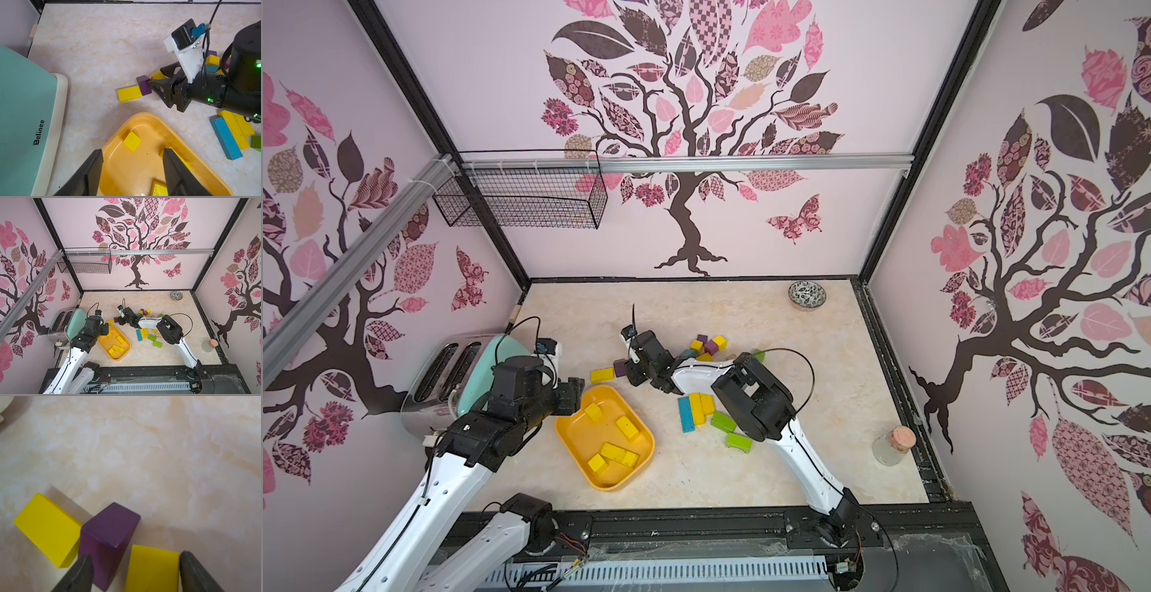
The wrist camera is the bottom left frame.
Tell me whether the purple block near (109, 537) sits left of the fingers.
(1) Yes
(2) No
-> (1) Yes
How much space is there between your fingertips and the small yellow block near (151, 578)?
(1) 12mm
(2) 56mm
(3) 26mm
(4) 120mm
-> (1) 12mm
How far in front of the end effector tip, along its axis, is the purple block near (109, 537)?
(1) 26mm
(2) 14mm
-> (2) 14mm
